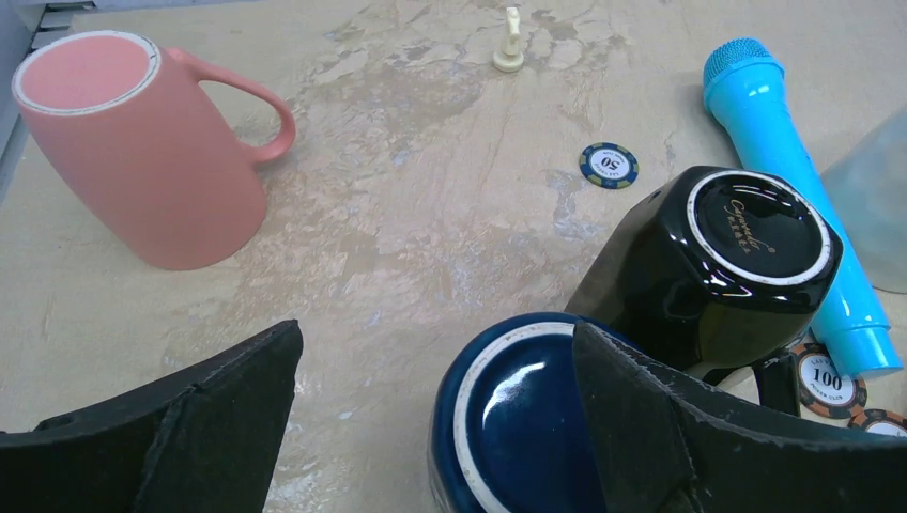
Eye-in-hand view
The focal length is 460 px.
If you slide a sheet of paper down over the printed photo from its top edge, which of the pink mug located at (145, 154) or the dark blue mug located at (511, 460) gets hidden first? the pink mug
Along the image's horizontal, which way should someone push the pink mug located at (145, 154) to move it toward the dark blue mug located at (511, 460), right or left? right
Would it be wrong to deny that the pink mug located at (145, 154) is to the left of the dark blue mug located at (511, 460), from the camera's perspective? yes
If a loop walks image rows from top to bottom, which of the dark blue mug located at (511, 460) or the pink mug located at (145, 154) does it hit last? the dark blue mug
